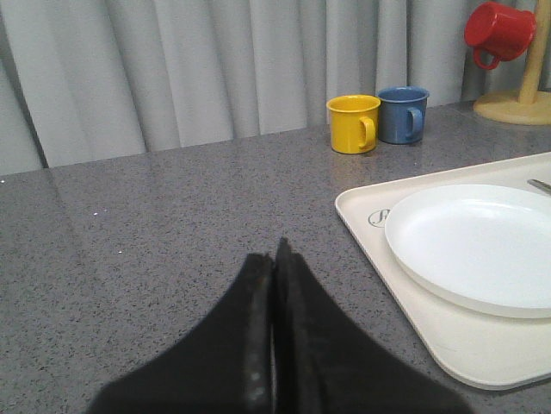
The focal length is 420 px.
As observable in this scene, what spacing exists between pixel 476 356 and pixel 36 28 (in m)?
0.65

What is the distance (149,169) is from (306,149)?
0.24 meters

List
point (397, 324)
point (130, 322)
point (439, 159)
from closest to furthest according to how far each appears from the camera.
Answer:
point (397, 324), point (130, 322), point (439, 159)

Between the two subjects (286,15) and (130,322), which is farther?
(286,15)

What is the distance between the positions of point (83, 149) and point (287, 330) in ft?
2.21

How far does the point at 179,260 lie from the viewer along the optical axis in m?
0.43

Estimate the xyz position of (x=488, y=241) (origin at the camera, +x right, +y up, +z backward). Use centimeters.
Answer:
(20.4, -5.2, -40.9)

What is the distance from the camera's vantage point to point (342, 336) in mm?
76

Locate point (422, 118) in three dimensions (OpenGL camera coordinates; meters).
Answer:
(0.210, 0.100, -0.610)

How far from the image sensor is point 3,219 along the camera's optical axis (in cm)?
54.4

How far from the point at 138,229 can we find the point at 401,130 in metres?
0.40

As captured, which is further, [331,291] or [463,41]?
[463,41]

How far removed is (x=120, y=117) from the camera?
66.6 cm

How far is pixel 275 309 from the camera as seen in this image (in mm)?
105

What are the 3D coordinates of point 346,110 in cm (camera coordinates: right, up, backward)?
(9.9, 10.8, -59.4)

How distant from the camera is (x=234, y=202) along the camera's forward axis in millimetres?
530

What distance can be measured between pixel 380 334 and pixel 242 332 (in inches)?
10.87

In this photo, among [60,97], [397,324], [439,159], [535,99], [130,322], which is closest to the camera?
[397,324]

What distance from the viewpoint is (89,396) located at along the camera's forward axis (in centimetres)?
29.9

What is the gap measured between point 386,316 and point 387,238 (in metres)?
0.09

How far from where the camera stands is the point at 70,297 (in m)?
0.40

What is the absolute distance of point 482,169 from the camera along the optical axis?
530 millimetres

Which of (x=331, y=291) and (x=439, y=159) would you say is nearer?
(x=331, y=291)
